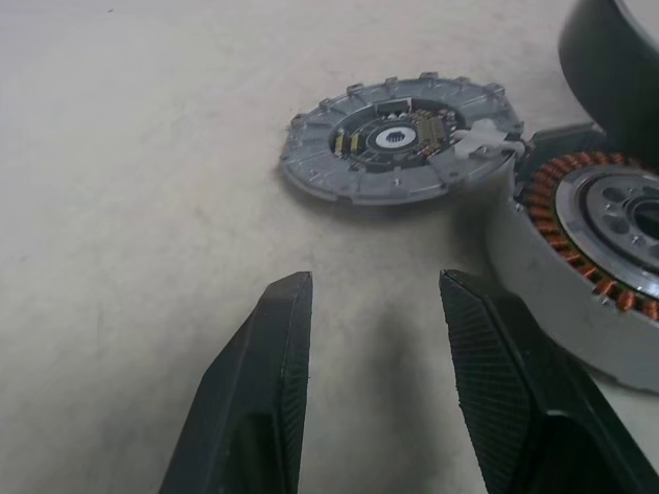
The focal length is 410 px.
quick check: point (x=309, y=397) or the toothed grey lid at (x=400, y=137) closer to cam?
Point (x=309, y=397).
From this vantage point, how far off is point (x=383, y=240)?
Approx. 13.3 centimetres.
Please report the distance between the lens and point (x=276, y=161).
Approx. 16.1 centimetres.
Report the depth value at point (x=216, y=376).
Approx. 6.9 centimetres.
Tell me how far into the scene point (x=158, y=168) sits, measured from the camera.
Approx. 16.0 centimetres.
How far off is point (x=106, y=290) from whoever took this picture?
Approx. 12.2 centimetres.
How far away does point (x=76, y=360) sit from the point where this was shot?
Approx. 10.7 centimetres.
how far is point (x=158, y=168) from the toothed grey lid at (x=400, y=137) in real life
Approx. 9.4 centimetres.
